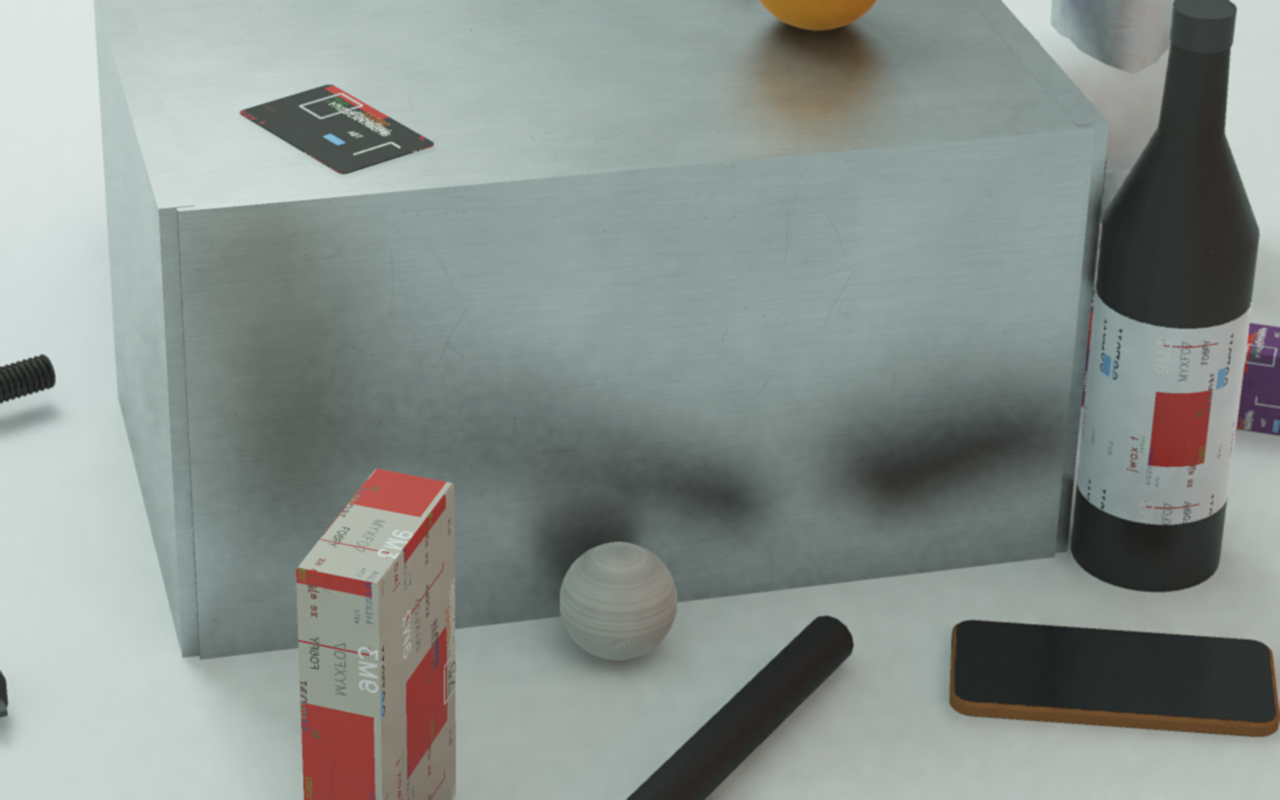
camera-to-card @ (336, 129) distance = 1.6 metres
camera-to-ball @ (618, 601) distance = 1.6 metres
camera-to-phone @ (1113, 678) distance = 1.6 metres
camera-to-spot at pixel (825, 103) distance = 1.7 metres
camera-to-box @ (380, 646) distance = 1.4 metres
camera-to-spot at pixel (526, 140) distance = 1.6 metres
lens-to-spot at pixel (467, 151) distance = 1.6 metres
